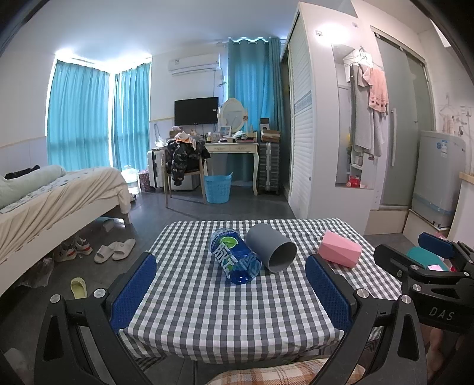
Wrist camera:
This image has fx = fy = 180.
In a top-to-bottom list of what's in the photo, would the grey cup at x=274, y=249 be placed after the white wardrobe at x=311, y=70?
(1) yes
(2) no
(1) yes
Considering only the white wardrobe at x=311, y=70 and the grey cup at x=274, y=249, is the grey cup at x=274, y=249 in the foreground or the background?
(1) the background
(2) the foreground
(2) the foreground
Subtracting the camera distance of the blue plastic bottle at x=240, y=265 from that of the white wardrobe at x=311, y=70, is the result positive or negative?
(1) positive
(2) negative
(1) positive
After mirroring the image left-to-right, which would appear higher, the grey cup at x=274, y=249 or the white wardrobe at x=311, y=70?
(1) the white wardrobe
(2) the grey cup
(1) the white wardrobe
